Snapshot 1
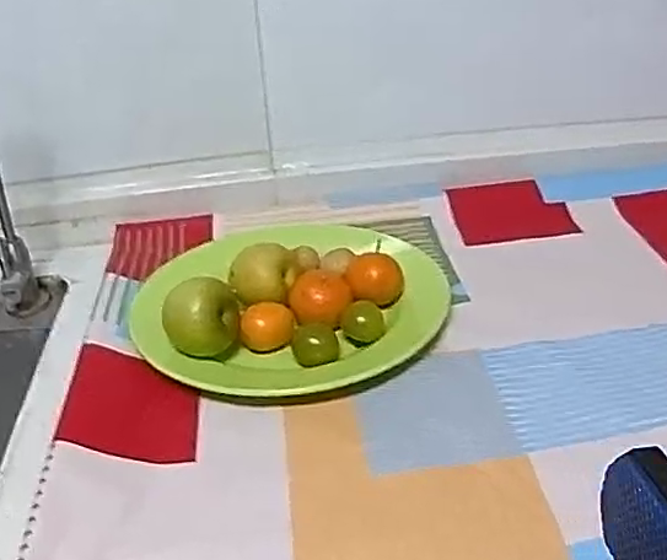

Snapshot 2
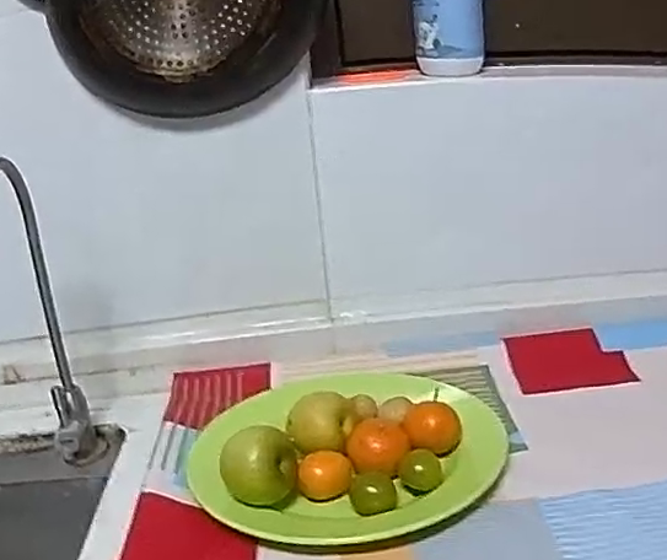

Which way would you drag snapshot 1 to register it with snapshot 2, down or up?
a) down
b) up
a) down
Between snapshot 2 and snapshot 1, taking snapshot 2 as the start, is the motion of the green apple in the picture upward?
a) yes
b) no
a) yes
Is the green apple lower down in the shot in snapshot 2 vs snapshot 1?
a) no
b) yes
b) yes
